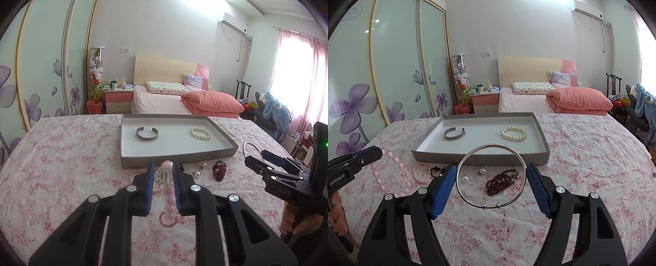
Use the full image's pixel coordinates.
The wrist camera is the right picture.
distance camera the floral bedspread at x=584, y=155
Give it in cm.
24.6 centimetres or so.
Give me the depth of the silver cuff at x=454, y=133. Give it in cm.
Approximately 39.2 centimetres.
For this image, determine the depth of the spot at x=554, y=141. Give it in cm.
Somewhere near 31.3 centimetres.
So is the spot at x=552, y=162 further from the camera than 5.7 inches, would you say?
Yes.
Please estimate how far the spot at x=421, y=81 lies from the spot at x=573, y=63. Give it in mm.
2539 millimetres or so.
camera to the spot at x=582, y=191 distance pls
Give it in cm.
Close to 17.0 centimetres.
